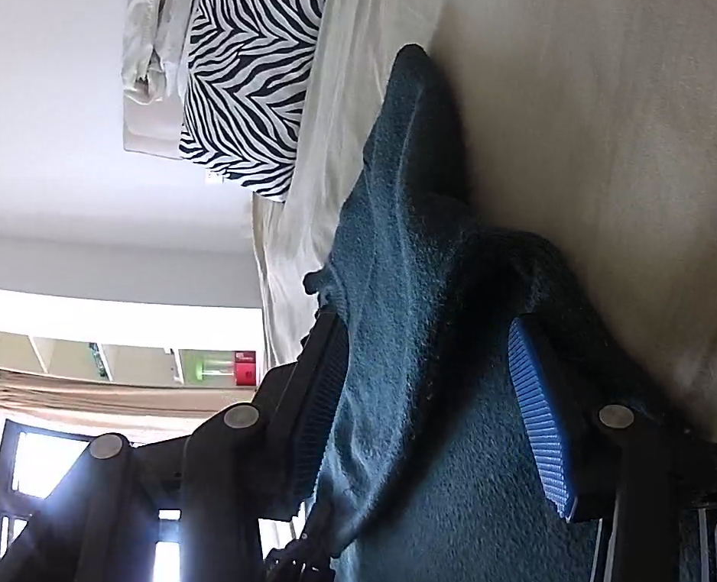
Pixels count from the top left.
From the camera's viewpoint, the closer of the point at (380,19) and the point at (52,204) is the point at (380,19).
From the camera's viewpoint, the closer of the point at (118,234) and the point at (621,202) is the point at (621,202).
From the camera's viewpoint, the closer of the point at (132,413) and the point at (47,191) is the point at (47,191).
